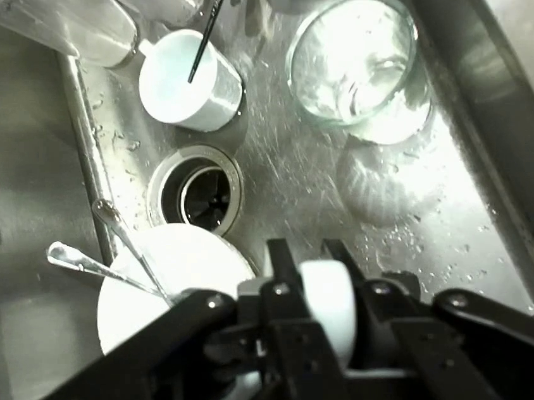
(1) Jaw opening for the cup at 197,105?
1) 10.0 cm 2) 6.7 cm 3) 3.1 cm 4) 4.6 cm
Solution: 1) 10.0 cm
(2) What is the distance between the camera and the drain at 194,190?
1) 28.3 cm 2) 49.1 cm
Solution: 2) 49.1 cm
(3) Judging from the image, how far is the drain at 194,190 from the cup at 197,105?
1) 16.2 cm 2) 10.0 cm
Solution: 2) 10.0 cm
